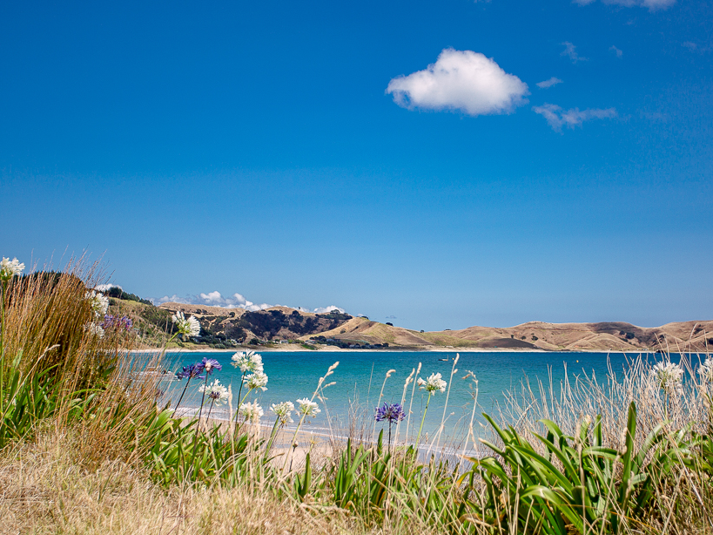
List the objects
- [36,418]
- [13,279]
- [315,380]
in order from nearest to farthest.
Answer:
[36,418] → [13,279] → [315,380]

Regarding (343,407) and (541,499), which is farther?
(343,407)

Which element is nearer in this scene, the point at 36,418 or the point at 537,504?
the point at 537,504

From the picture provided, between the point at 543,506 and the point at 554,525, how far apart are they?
0.11 m

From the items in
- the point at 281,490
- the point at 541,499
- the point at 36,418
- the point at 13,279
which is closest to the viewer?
the point at 541,499

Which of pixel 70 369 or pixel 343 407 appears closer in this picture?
pixel 70 369

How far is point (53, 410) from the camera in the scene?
4461 millimetres

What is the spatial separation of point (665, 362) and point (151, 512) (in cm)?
385

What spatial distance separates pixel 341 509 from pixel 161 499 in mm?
1077

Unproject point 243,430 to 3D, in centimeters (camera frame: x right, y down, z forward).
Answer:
(-106, 157, 513)

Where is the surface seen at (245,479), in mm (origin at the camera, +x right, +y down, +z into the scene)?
(-665, 1301, 3277)

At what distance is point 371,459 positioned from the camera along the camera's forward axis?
3.85 meters

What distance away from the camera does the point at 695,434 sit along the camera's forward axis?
300cm

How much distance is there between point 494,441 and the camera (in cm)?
568

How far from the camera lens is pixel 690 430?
10.3 ft

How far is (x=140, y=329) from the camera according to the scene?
20.3 ft

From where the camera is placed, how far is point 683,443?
300 centimetres

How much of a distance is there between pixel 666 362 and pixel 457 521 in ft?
7.25

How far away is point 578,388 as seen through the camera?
526cm

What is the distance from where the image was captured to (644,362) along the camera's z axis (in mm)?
4213

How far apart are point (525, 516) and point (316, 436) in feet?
7.17

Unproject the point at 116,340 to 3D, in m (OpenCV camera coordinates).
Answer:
(-2.33, 0.72, 5.38)

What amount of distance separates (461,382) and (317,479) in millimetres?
27692
